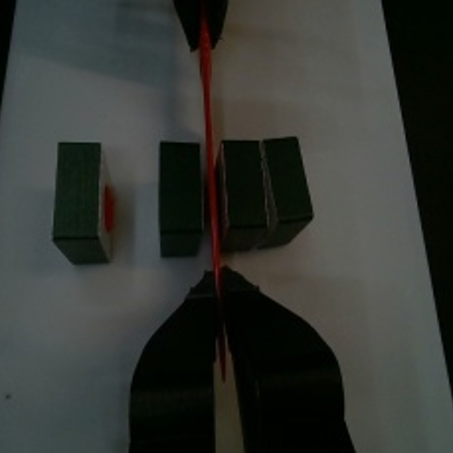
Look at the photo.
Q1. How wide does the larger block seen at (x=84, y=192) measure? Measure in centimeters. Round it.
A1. Around 3 centimetres across.

